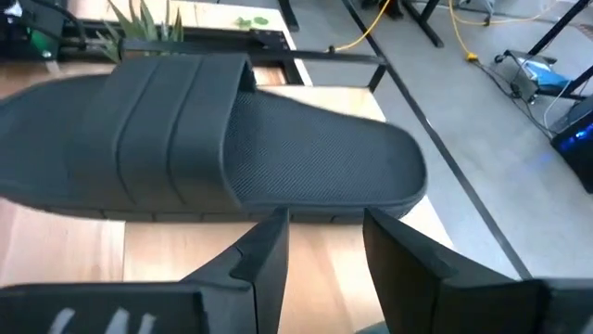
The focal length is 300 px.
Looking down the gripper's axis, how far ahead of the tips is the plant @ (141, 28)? around 24.0 cm
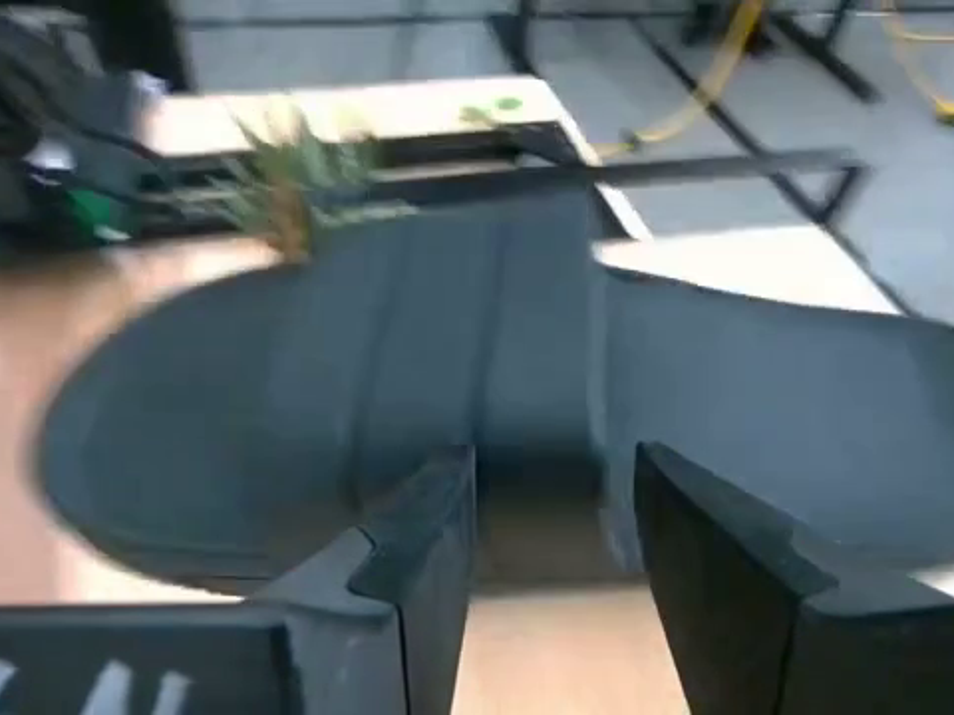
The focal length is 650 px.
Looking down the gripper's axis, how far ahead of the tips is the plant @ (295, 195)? around 22.2 cm
